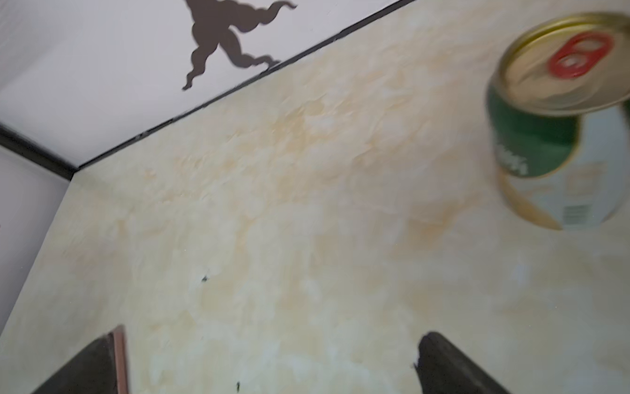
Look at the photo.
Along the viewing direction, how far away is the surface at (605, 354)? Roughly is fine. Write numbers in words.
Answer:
Twenty centimetres
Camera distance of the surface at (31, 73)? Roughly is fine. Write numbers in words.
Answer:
Fifty centimetres
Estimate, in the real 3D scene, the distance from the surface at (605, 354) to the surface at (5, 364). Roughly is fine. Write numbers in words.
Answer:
Seventy-eight centimetres
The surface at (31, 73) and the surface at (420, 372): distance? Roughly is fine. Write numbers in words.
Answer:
Seventy-four centimetres
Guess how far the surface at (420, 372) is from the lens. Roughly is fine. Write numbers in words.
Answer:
Eleven centimetres
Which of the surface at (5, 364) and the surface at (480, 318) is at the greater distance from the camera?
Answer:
The surface at (5, 364)
